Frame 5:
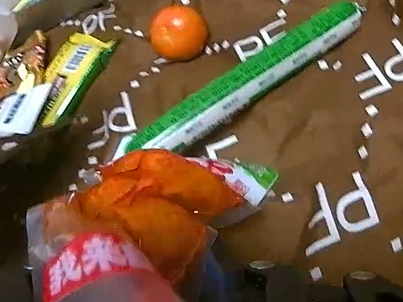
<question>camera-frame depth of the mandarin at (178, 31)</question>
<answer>approx. 0.263 metres</answer>
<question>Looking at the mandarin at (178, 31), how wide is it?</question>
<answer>approx. 0.035 metres</answer>
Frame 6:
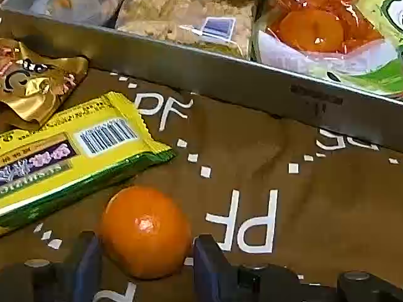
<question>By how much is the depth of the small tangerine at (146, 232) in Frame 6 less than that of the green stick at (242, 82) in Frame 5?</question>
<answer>0.066 metres</answer>
